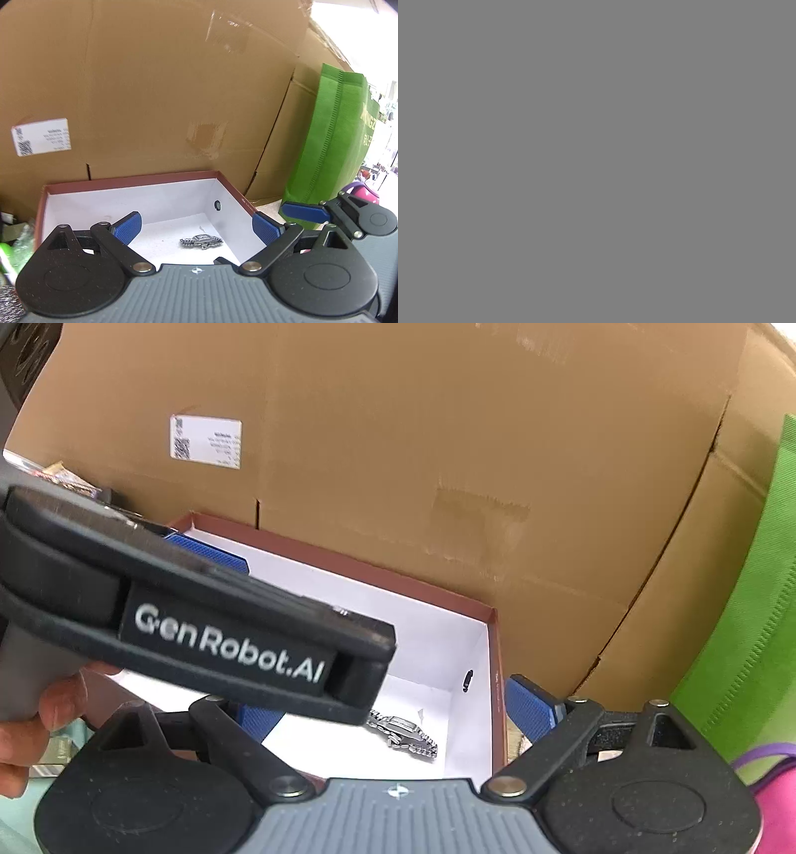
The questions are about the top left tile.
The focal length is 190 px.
Which is nearest the camera out of the green fabric bag at pixel (333, 138) and the tall cardboard carton at pixel (162, 86)?
Answer:
tall cardboard carton
Which is nearest the camera out of the white label at pixel (40, 137) and the silver metal wristwatch at pixel (201, 242)?
Answer:
white label
Which is nearest the camera out of the spot at (332, 64) and the spot at (348, 102)?
Answer:
spot at (348, 102)
Which is nearest the camera out of the spot at (222, 179) and the spot at (45, 195)?
Answer:
spot at (45, 195)
Length of the straight line joining the green fabric bag at pixel (333, 138) and the silver metal wristwatch at pixel (201, 242) in meters? Leave out the unit.
Answer:
0.309
Estimate the distance from the camera to the spot at (187, 156). I need it in meters. Leave out the unit.
Answer:
0.281
Looking at this photo, what's the depth of the spot at (136, 172) in meters? Leave out the unit.
Answer:
0.253
